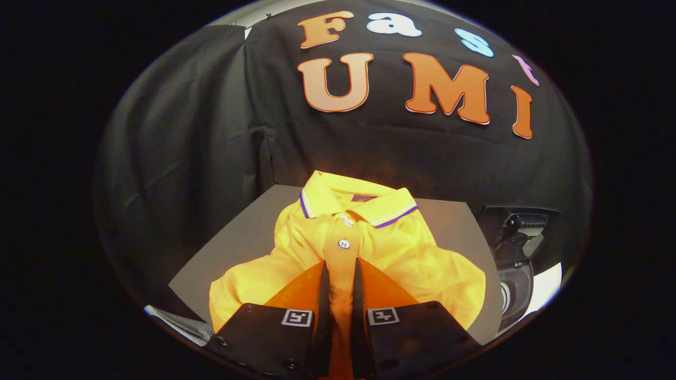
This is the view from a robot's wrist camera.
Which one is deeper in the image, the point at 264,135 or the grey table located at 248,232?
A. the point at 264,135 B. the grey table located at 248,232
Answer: A
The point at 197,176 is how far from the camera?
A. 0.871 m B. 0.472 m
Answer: B
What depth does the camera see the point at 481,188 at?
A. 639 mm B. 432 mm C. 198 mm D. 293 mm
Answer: A
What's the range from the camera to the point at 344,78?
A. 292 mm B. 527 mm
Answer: B
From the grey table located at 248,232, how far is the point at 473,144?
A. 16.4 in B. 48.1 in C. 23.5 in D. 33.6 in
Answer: D
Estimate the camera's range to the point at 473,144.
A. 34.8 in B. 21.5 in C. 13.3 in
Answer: B
